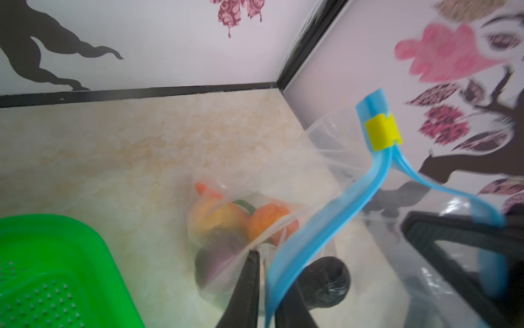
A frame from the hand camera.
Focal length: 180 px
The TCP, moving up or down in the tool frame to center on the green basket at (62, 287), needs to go 5in down.
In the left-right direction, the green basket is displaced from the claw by 9in to the left.
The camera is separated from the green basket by 9in.
